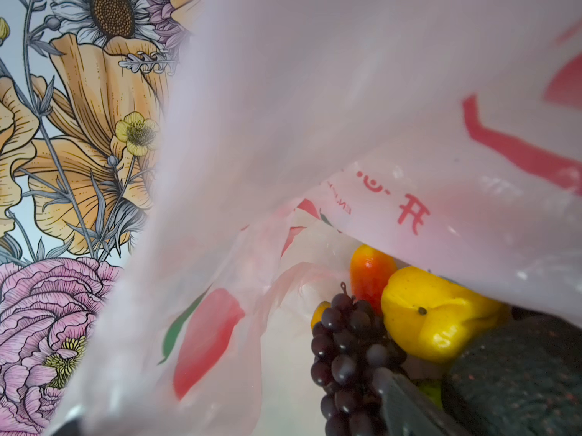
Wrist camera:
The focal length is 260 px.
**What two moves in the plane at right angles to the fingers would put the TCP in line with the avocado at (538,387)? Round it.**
Needs 13cm right and 2cm down to point at the avocado at (538,387).

